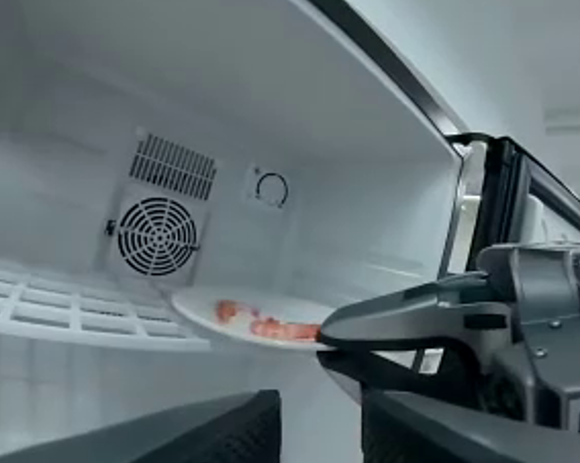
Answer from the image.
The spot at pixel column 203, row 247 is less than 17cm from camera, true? no
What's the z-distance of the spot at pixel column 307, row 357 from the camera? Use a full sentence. Looking through the camera, the spot at pixel column 307, row 357 is about 34.1cm away.
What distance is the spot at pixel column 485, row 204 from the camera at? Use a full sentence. The estimated depth of the spot at pixel column 485, row 204 from the camera is 23.9cm.
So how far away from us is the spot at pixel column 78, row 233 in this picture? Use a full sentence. Judging by eye, the spot at pixel column 78, row 233 is 26.4cm from the camera.
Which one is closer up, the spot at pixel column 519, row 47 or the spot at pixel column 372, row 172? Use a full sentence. Between the spot at pixel column 519, row 47 and the spot at pixel column 372, row 172, the one that comes first in depth is the spot at pixel column 372, row 172.
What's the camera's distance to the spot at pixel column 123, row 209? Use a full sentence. The spot at pixel column 123, row 209 sits 28.6cm from the camera.
